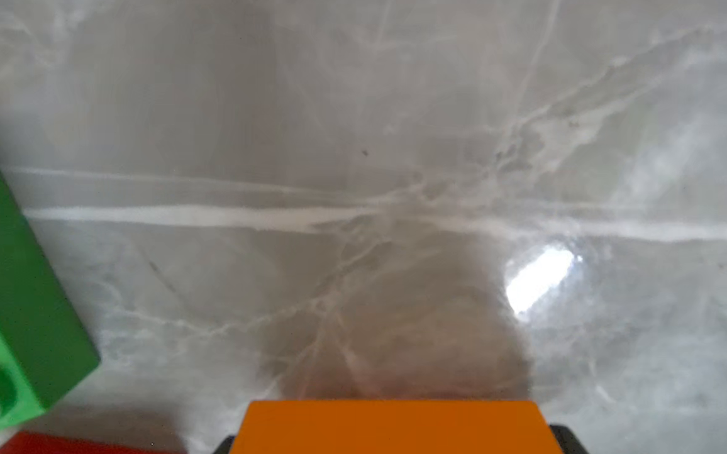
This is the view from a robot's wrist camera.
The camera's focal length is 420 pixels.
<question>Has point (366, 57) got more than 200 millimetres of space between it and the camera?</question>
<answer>Nope.</answer>
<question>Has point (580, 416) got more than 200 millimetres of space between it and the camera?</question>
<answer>Nope.</answer>
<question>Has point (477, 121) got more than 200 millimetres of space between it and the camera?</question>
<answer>Nope.</answer>
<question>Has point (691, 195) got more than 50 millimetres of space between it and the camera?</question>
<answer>Yep.</answer>
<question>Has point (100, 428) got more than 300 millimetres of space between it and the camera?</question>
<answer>Nope.</answer>
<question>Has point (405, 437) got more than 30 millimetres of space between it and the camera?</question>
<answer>Yep.</answer>
